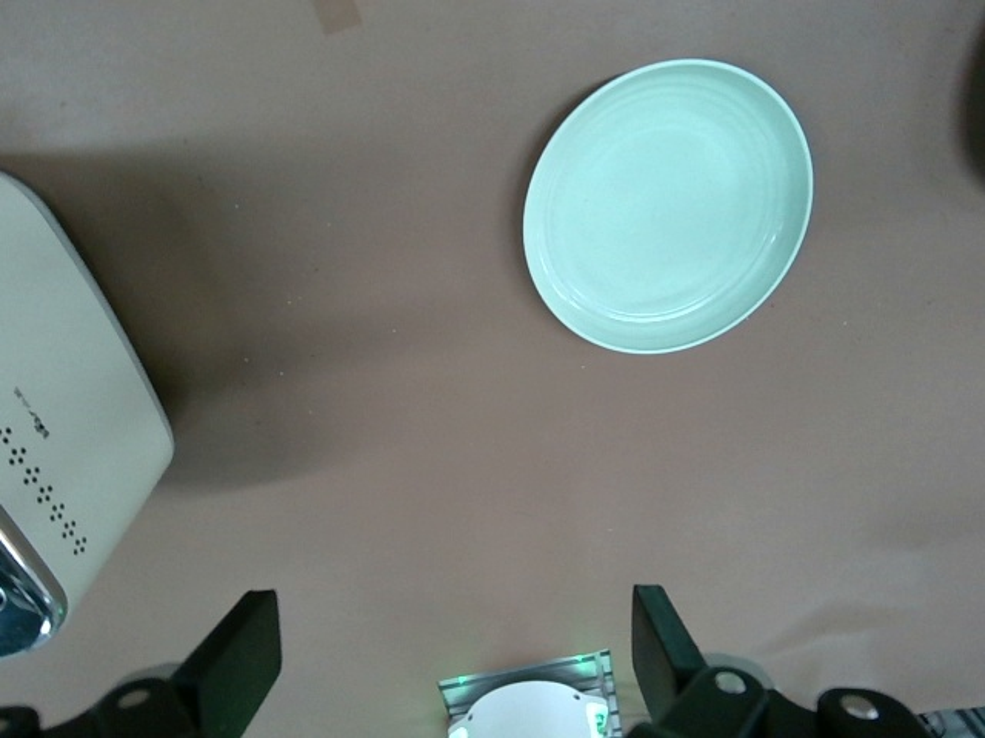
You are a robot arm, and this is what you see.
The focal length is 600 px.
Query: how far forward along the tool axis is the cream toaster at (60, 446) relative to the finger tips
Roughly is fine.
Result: Estimated 17 cm.
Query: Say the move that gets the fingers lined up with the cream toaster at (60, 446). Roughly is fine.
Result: Shift it 24 cm to the left and 1 cm up.
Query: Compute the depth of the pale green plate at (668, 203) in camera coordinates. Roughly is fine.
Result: The depth is 41 cm.
